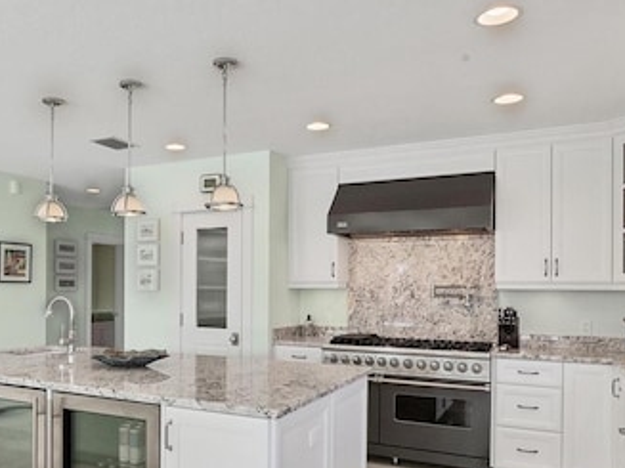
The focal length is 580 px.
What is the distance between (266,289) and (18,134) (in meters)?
2.26

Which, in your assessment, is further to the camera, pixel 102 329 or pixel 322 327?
pixel 102 329

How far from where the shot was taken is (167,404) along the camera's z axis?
6.98 ft

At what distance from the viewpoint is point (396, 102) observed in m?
3.70

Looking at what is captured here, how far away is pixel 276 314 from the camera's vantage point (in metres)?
4.77

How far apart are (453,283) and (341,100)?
2024 mm

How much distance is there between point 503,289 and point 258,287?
6.17ft

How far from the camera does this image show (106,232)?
7993 mm

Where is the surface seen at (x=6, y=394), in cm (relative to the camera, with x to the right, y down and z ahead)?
(-142, 74, 243)

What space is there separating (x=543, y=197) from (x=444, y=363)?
140 centimetres

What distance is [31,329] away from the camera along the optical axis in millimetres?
5552

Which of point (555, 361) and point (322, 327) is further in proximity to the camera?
point (322, 327)

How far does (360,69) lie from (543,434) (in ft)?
8.87

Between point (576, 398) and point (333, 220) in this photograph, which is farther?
point (333, 220)

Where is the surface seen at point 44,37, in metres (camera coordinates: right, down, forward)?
(-1.22, -0.89, 2.53)

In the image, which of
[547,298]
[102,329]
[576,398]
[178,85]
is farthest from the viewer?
[102,329]

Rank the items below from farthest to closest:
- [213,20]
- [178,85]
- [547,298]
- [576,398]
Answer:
[547,298] > [576,398] > [178,85] > [213,20]

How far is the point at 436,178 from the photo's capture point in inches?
186

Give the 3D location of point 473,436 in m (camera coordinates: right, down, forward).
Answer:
(1.09, 1.42, 4.13)

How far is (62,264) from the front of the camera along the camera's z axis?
23.7ft

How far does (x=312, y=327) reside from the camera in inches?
206

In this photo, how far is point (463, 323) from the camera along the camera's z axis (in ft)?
16.0

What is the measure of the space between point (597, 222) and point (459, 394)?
152 centimetres
